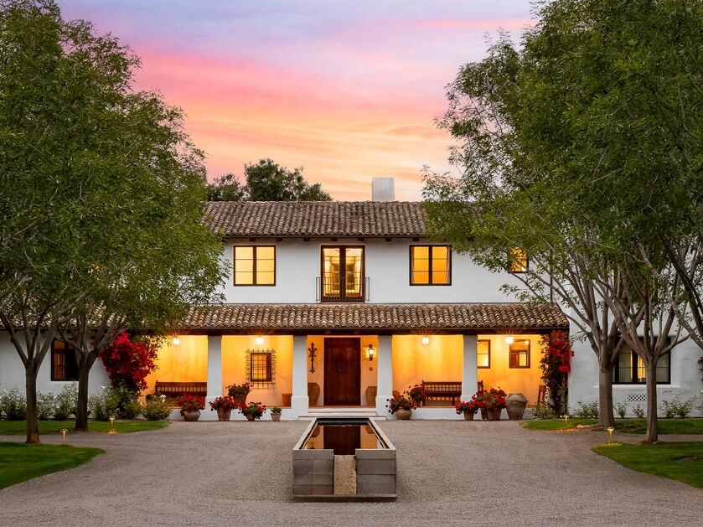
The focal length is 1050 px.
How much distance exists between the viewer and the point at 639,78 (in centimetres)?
1777

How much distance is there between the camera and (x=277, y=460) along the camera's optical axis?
77.3 feet

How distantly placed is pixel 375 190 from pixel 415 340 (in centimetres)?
723

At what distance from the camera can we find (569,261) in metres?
28.4

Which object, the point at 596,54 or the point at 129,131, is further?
the point at 129,131

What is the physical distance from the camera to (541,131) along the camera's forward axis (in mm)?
24072

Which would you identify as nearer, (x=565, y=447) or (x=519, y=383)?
(x=565, y=447)

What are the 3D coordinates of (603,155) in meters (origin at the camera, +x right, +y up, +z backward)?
(4.51, 1.93, -18.74)

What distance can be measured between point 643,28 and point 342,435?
11251 millimetres

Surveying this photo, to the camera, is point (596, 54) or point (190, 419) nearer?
point (596, 54)

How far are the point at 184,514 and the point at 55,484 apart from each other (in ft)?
15.3

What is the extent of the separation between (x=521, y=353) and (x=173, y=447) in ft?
55.6

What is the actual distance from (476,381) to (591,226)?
49.8ft

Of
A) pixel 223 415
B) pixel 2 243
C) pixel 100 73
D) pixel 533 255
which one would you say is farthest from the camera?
pixel 223 415

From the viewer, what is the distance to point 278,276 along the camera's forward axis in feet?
128

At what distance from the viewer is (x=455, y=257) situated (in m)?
38.6

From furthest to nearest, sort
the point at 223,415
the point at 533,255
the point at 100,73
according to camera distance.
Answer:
the point at 223,415 → the point at 533,255 → the point at 100,73

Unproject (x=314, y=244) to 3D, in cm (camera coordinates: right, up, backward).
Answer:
(-136, 71, -3871)

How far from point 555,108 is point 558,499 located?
376 inches

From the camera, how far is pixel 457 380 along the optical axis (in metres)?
39.8

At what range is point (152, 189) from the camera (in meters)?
25.0

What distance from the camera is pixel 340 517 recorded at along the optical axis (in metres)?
15.7

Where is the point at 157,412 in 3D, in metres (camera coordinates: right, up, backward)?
(-6.63, -5.09, -35.79)
